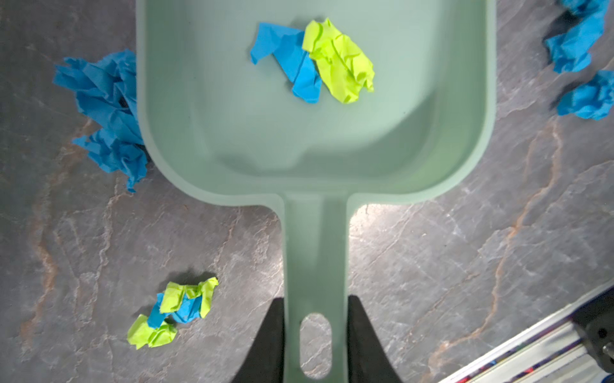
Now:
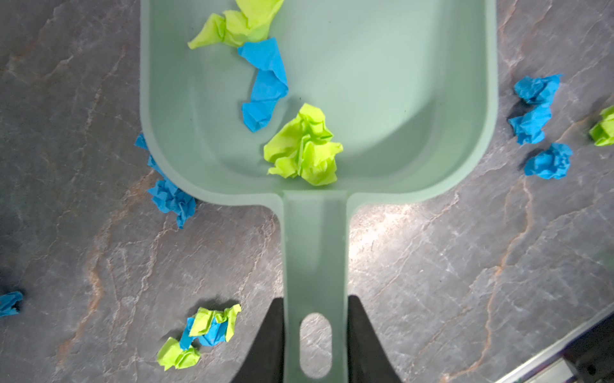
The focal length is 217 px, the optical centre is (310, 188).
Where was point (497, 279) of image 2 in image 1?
[509, 241]
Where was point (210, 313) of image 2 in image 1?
[181, 288]
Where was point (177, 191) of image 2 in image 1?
[116, 142]
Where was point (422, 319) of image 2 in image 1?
[422, 287]
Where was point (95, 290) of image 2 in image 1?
[47, 267]
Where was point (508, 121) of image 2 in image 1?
[545, 42]
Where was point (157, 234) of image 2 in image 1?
[109, 200]
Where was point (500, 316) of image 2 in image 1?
[509, 281]
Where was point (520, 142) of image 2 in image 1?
[558, 70]
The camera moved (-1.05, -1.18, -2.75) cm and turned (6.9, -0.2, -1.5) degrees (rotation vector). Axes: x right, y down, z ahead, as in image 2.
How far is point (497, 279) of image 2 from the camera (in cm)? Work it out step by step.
Same point in image 1: (509, 241)
Lens distortion: small
With the camera's turn undone = (509, 241) rotated by (-6.9, 0.2, 1.5) degrees = (516, 275)
Shift in x = 516 - 497 = 19 px
Pixels from centre = 516 - 310 = 206 px
Depth = (focal length * move right - pixels from centre * move ahead) / shift = (217 * (-1.05) - 206 * (-2.75)) / 19 = (-227.85 - (-566.5)) / 19 = 338.65 / 19 = 17.8 cm
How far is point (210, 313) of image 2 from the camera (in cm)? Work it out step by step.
Same point in image 1: (181, 288)
Lens distortion: small, but non-square pixels can throw off triangulation
Depth ≈ 15.9 cm
